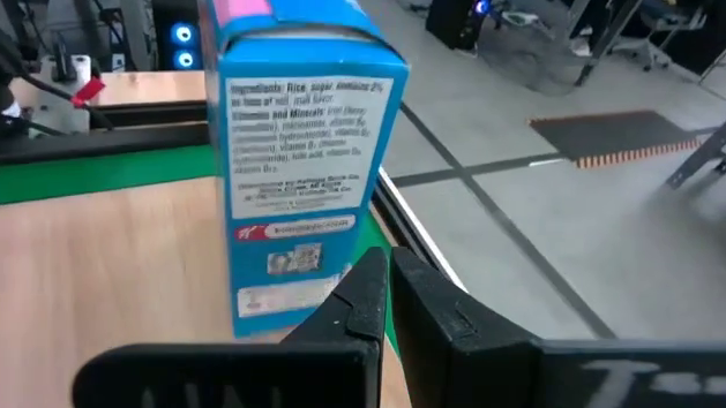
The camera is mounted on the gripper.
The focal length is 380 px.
**Question:** Pixel (x=334, y=326) and pixel (x=92, y=217): which is further from the camera?
(a) pixel (x=92, y=217)
(b) pixel (x=334, y=326)
**Answer:** (a) pixel (x=92, y=217)

**Question:** the depth at pixel (x=695, y=197)?
(a) 106.1 centimeters
(b) 923.6 centimeters
(c) 218.3 centimeters
(d) 449.0 centimeters
**Answer:** (c) 218.3 centimeters

**Question:** Compared to pixel (x=65, y=376), how much farther from the lens is pixel (x=119, y=306)?
**Answer:** 2.1 centimeters.

**Question:** What margin of depth does pixel (x=393, y=32) have over pixel (x=634, y=243)?
(a) 139.6 centimeters
(b) 279.8 centimeters
**Answer:** (a) 139.6 centimeters

